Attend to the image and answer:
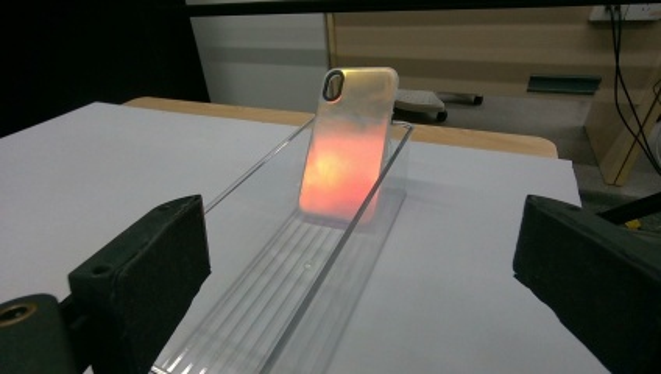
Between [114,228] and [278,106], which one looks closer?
[114,228]

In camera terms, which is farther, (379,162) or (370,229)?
(379,162)

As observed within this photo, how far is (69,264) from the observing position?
290 mm

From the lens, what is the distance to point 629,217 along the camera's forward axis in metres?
1.02

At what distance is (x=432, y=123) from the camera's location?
185.1 cm

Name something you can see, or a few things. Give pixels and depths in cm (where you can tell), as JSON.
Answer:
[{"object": "phone case", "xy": [348, 148], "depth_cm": 30.7}, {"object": "tray", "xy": [312, 287]}]

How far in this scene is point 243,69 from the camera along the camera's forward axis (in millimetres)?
1699

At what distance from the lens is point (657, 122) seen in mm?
1099

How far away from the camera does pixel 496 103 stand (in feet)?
6.73

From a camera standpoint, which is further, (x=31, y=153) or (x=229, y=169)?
(x=31, y=153)

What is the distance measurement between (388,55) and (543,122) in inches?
39.71

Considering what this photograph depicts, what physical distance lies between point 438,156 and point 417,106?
1.56 m

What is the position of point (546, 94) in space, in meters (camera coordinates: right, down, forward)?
(0.784, -0.333, 1.217)

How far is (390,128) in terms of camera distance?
301 mm

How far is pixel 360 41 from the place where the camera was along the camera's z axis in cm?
141.6

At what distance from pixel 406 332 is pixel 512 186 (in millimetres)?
201

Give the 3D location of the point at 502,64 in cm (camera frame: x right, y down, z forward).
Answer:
(63.4, -44.6, 123.4)

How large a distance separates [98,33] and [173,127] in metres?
0.99
